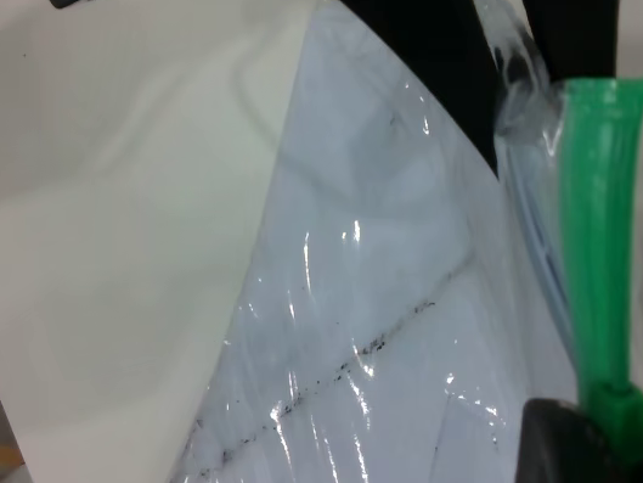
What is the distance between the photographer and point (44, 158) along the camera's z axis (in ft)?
1.214

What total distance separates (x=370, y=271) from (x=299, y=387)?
5.3cm

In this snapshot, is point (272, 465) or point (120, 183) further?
point (120, 183)

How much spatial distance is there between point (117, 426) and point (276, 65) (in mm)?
171

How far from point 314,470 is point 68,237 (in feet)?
0.538

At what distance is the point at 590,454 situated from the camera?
0.105 metres

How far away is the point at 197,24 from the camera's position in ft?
1.136

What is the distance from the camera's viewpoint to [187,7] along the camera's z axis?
0.350 m

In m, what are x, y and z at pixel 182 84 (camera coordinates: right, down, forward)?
(-0.064, -0.073, 0.343)

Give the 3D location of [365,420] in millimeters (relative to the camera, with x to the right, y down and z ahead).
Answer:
(16, 67, 277)

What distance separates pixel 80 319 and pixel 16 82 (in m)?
0.139

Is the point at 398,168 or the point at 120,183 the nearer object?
the point at 398,168

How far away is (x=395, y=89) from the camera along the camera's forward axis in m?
0.293

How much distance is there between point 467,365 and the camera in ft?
0.870

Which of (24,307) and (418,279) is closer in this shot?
(418,279)

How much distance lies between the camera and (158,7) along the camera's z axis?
0.359 meters

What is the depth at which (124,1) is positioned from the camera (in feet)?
1.210

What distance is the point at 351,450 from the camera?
0.911ft

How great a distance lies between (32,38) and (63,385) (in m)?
0.185

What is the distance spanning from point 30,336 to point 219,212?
11.4 centimetres

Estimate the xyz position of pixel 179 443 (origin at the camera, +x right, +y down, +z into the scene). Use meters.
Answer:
(-0.059, 0.083, 0.304)
